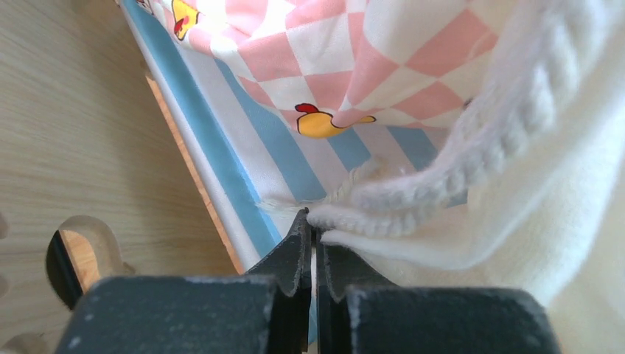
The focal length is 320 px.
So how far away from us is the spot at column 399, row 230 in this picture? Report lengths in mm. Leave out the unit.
107
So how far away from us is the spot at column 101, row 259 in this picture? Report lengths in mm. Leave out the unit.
132
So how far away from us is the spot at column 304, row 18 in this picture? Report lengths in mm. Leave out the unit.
85
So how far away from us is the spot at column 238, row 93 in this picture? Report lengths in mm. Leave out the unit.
226
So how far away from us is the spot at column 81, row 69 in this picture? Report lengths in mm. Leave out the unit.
190
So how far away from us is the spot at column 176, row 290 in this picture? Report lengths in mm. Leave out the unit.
33
